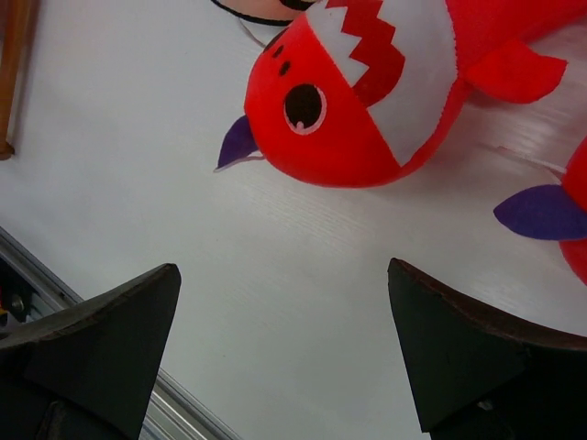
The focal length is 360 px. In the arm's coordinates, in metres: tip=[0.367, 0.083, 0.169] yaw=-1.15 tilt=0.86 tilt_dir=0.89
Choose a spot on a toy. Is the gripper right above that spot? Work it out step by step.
Toy: pixel (359, 91)
Where the gripper would land: (376, 225)
Error right in the image ≈ 0.021 m, ignoring height (the point only appears left of the landing spot because of the viewpoint)
Error up in the image ≈ 0.075 m
Image right, in the arm's axes = (cos(yaw), sin(yaw)) = (cos(-1.15), sin(-1.15)) = (0.408, -0.913)
Image up, in the arm's axes = (-sin(yaw), cos(yaw)) = (0.913, 0.408)
Move = error right × image right + error up × image up = 0.021 × (0.408, -0.913) + 0.075 × (0.913, 0.408) = (0.077, 0.011) m
Target = tip + move = (0.367, 0.083) + (0.077, 0.011) = (0.444, 0.094) m
Length of the move = √(0.077² + 0.011²) = 0.078 m
Lined up (within 0.02 m)? 0.078 ≥ 0.02, so no
